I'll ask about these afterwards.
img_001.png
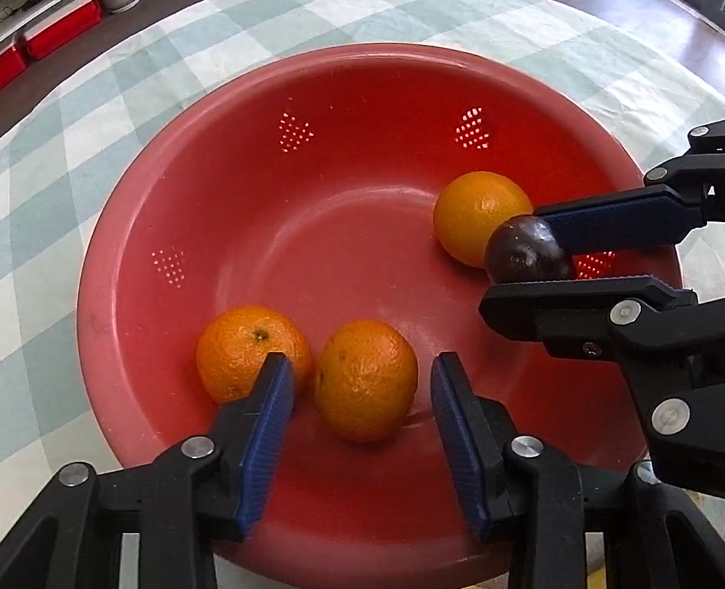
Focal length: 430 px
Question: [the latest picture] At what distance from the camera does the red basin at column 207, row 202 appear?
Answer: I'd say 164mm.

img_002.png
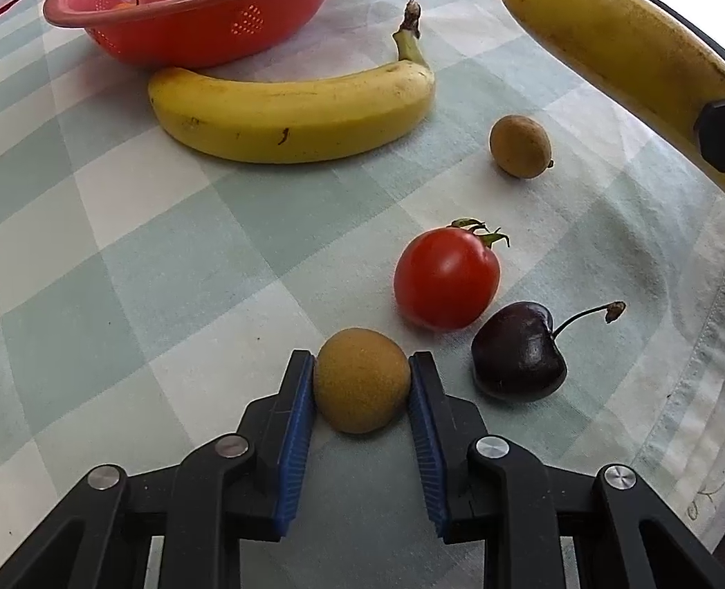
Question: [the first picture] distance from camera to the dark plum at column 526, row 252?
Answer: 116mm or so.

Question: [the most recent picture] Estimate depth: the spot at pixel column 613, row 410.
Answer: Maybe 124mm.

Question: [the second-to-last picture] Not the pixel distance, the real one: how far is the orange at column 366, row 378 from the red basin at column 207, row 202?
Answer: 99mm

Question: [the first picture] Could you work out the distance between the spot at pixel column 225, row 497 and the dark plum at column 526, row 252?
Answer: Just about 99mm.

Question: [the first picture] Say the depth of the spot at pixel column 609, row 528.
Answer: 65mm.

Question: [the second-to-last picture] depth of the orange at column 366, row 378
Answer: I'd say 119mm.

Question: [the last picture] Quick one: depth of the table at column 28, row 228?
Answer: It's 148mm away.

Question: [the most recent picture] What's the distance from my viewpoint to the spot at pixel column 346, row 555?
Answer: Estimated at 105mm.

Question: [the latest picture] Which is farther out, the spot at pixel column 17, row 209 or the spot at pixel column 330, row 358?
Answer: Looks like the spot at pixel column 17, row 209.

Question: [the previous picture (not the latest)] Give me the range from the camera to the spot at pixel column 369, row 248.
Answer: It's roughly 183mm from the lens.

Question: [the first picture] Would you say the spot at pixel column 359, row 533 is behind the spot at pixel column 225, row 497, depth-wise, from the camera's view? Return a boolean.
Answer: True

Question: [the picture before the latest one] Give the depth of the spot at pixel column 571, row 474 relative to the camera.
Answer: Maybe 69mm.

